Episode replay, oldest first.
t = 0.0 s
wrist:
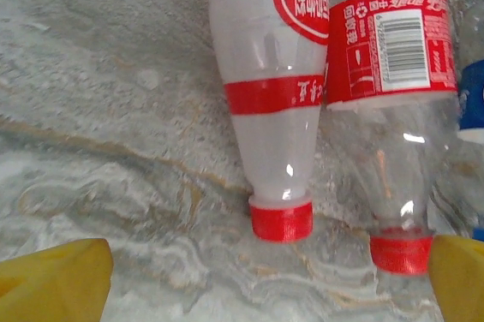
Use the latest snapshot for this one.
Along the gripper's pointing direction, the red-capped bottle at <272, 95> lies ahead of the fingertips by 60 mm.
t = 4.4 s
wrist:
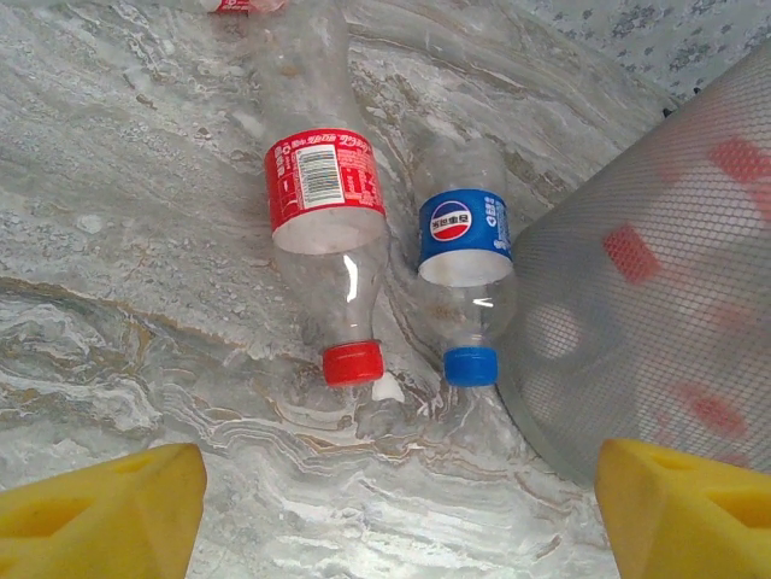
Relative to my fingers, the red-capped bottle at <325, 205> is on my left.
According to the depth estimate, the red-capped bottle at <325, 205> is 231 mm from the camera.
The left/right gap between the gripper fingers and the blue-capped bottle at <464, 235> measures 39 mm to the right.
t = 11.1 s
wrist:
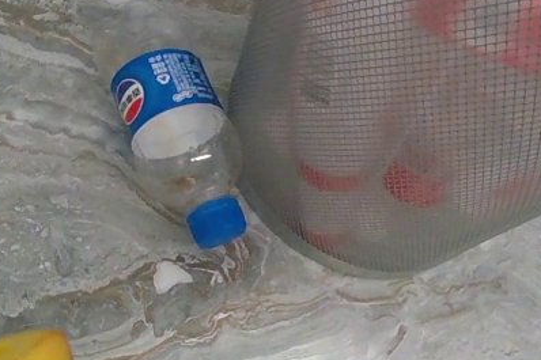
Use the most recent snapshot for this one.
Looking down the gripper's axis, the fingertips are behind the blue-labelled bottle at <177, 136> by 213 mm.
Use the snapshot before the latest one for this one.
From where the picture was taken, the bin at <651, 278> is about 218 mm away.
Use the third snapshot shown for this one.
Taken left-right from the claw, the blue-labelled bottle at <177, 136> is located 82 mm to the left.
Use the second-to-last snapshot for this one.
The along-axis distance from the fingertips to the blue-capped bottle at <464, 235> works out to 197 mm.
